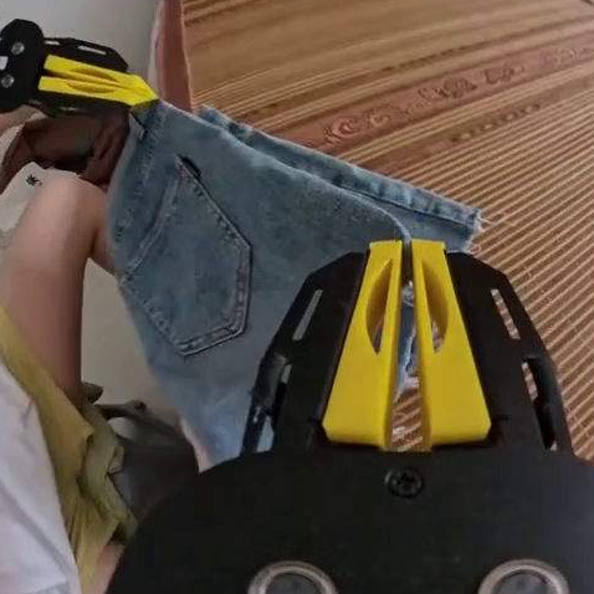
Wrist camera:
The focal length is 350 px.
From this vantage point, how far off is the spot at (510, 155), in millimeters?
383 millimeters
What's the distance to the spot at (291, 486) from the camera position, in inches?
2.2 inches
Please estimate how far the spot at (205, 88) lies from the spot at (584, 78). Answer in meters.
0.736 meters
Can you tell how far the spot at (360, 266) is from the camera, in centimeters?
10.1 centimeters
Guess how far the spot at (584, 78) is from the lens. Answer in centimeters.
40.0 centimeters
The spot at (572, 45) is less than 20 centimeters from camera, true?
Nope
